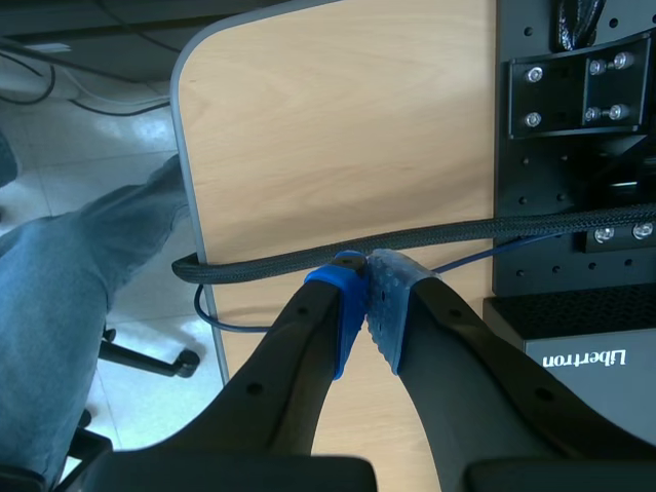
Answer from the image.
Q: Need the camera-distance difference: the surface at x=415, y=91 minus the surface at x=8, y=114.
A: -74.4 cm
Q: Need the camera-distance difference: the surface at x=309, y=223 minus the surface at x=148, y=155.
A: -75.1 cm
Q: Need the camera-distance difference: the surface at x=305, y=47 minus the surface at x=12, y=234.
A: -31.3 cm
